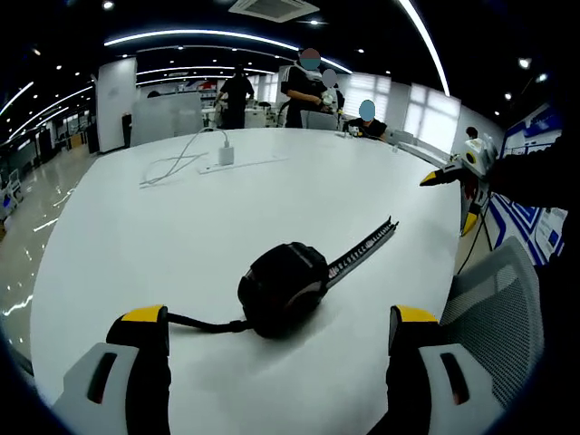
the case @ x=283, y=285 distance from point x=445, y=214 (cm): 65
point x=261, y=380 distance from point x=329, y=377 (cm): 7
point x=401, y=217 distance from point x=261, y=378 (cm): 45
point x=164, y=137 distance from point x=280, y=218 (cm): 98
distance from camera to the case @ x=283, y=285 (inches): 5
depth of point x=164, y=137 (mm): 861
